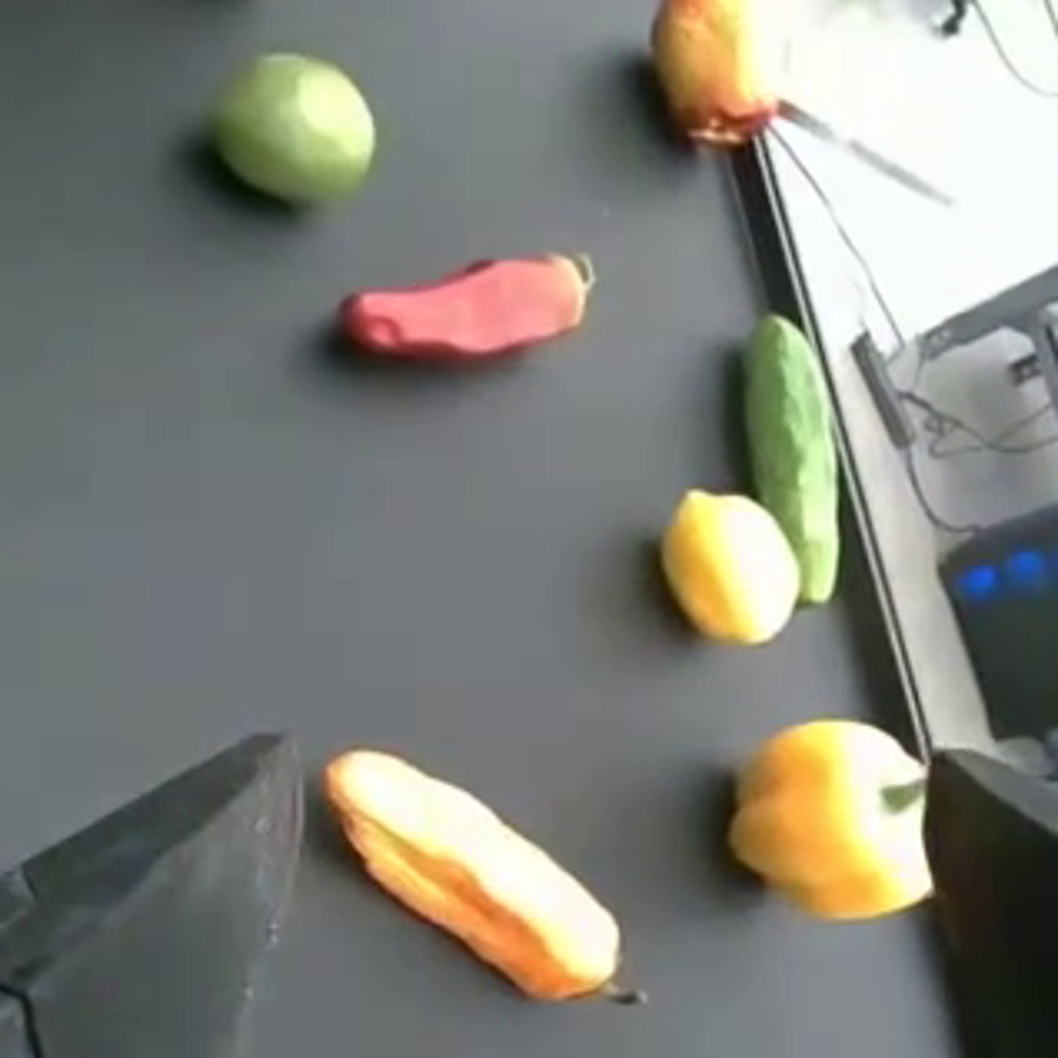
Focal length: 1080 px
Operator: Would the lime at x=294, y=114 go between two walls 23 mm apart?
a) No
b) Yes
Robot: a
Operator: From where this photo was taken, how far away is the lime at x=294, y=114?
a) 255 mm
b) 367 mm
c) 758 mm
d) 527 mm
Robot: b
